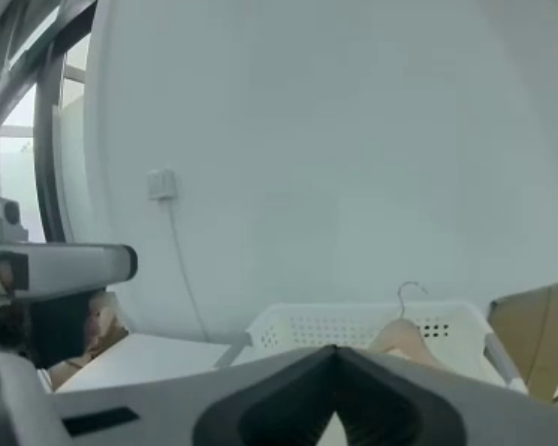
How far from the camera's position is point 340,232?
2.051ft

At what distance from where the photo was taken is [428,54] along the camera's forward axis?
1.522 ft

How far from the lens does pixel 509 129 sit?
1.423ft

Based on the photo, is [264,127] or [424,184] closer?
[424,184]

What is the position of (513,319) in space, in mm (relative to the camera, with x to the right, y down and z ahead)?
(852, 368, 502)

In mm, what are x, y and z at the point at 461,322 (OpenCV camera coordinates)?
(281, 161, 260)

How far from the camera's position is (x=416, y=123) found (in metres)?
0.515

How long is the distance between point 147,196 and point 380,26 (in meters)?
0.902

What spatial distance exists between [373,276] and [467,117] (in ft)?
1.847

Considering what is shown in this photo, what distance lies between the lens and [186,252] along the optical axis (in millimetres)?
763

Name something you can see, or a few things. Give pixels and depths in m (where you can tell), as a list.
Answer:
- container (305, 327): 0.395 m
- hanger (398, 334)

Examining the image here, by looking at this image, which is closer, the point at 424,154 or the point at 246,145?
the point at 424,154

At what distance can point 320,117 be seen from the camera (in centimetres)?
58.2

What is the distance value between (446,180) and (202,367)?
0.880m

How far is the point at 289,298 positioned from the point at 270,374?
2.110 feet

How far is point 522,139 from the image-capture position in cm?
42.4

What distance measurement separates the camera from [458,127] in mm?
483
